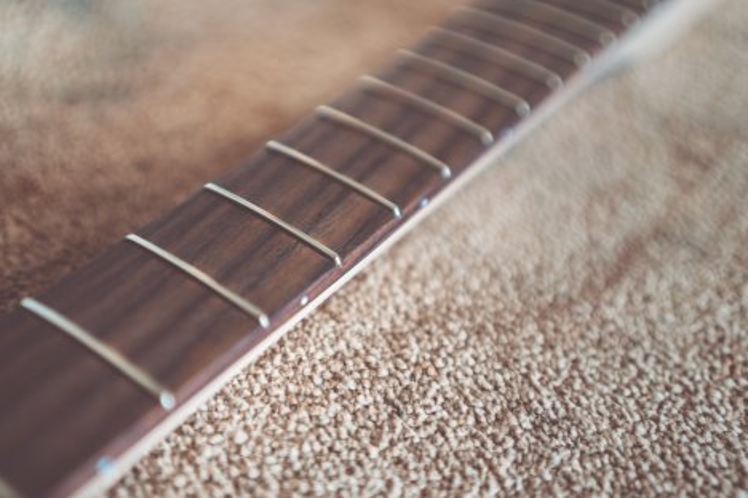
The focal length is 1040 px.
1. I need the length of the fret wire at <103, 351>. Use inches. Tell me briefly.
Around 1.8 inches long.
